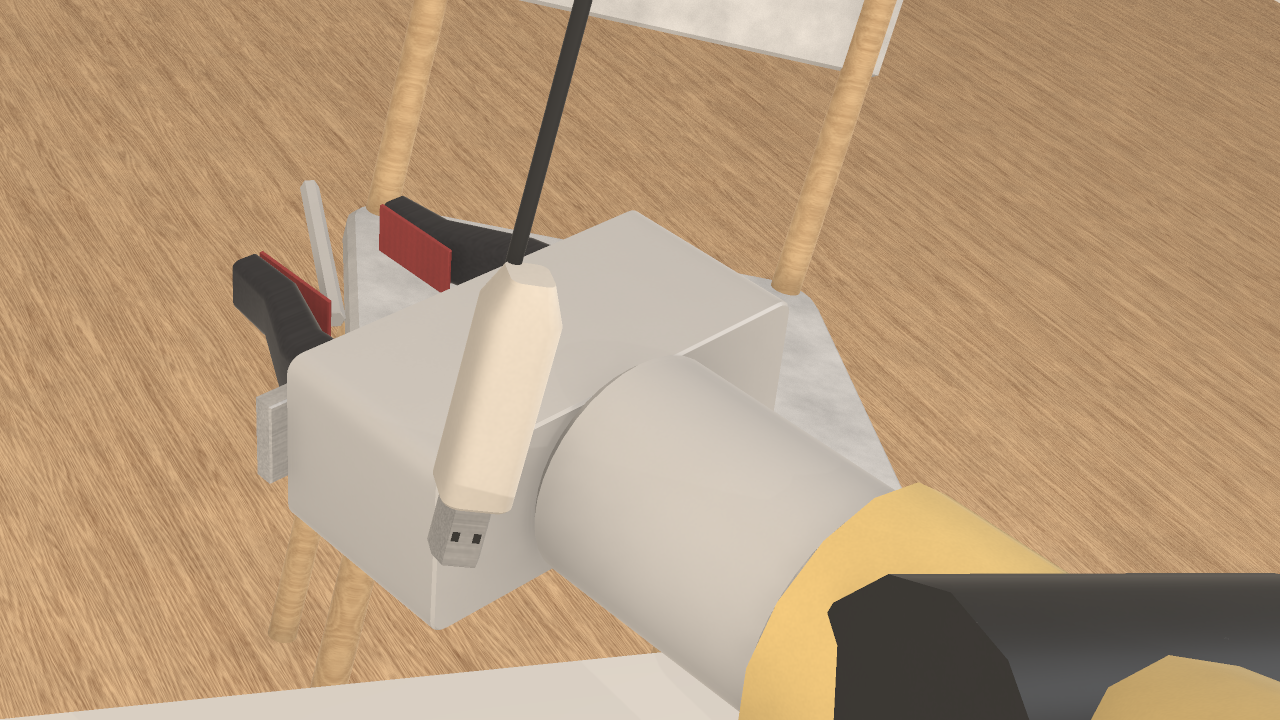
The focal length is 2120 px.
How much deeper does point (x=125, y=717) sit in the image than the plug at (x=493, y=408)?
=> 0.41 metres
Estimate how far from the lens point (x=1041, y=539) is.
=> 2.69 metres
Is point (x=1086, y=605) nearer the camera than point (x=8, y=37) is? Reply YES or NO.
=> YES
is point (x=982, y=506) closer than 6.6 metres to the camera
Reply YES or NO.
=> YES
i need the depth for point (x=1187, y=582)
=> 0.44 metres
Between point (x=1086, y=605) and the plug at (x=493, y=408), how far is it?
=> 0.15 metres
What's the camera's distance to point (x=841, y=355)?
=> 3.03 metres
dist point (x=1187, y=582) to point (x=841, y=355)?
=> 2.60 metres
